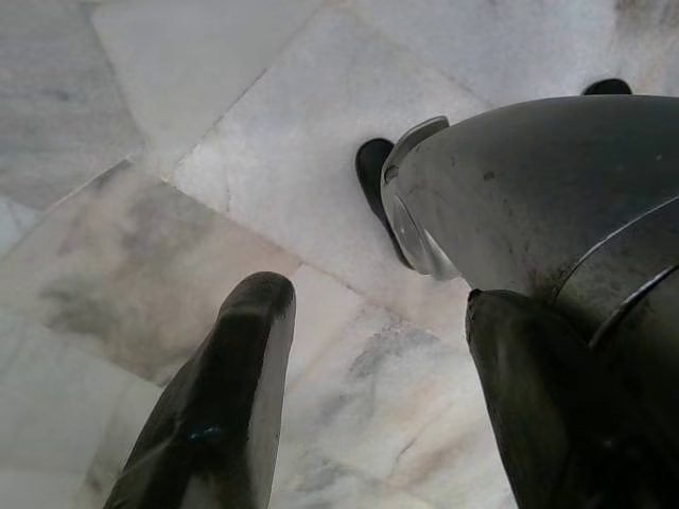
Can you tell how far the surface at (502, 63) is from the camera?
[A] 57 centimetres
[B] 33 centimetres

A

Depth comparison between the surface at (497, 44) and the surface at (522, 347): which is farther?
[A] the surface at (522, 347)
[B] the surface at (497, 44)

B

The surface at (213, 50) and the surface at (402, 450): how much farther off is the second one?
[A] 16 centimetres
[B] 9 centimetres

A

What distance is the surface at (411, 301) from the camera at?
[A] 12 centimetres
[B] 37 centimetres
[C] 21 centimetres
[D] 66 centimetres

D

